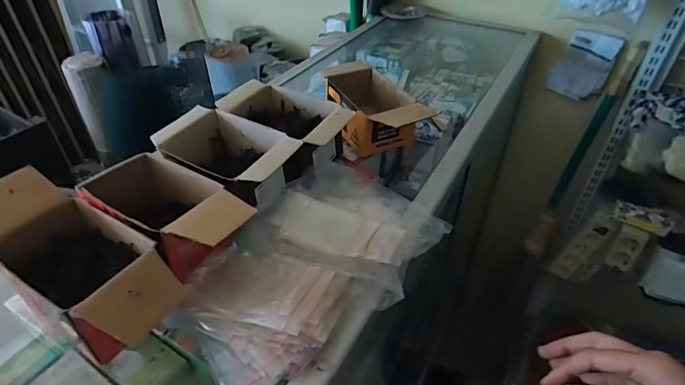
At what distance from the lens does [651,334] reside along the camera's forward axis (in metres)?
1.389

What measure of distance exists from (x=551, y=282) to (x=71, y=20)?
7.122ft

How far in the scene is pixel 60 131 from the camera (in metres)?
2.258

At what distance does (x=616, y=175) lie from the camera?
1.102 metres

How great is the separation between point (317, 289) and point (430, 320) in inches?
49.65

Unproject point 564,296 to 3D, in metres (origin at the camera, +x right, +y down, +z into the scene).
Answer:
(0.739, 0.347, 1.383)

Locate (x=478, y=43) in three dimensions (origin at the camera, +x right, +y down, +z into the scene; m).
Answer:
(0.357, -0.394, 1.094)

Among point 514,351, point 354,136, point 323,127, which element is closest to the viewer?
point 323,127

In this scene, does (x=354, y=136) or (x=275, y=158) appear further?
(x=354, y=136)

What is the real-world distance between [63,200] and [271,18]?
1.372 m

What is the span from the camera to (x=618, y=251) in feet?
3.374

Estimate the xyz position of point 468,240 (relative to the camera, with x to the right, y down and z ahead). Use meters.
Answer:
(0.461, 0.177, 1.523)

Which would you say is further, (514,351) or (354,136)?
(514,351)

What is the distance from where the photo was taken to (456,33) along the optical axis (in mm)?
1122

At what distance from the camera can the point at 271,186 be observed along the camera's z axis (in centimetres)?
49.0

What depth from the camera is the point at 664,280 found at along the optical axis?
992 millimetres

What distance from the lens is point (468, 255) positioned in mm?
1543

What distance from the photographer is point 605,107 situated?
3.506ft

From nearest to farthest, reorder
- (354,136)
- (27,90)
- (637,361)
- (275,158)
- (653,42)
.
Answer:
(637,361)
(275,158)
(354,136)
(653,42)
(27,90)

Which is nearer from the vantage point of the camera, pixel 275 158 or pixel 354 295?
pixel 354 295

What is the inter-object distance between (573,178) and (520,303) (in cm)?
53.6

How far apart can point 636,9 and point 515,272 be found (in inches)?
36.07

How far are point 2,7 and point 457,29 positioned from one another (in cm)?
207.8
